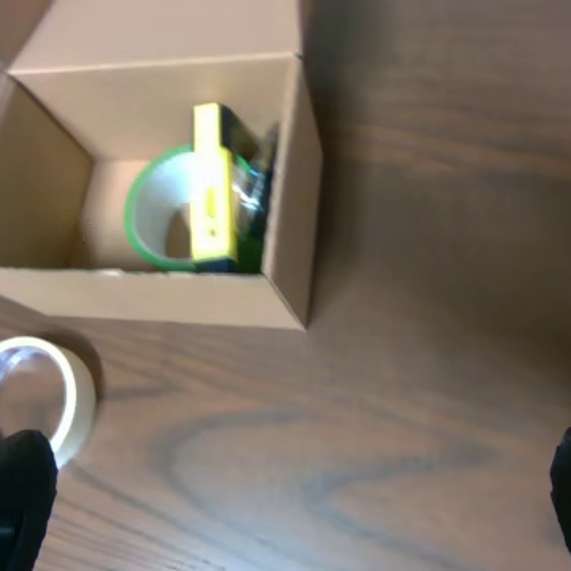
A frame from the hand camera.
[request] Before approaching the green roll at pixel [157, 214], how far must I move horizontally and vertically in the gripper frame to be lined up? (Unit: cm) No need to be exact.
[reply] You'd move 10cm to the left and 4cm down.
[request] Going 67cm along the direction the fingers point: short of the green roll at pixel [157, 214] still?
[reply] no
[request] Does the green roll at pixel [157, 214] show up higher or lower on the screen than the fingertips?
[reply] The green roll at pixel [157, 214] is higher in the image.
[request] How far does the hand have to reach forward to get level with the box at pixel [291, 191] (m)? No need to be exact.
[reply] That'd be 0.21m.
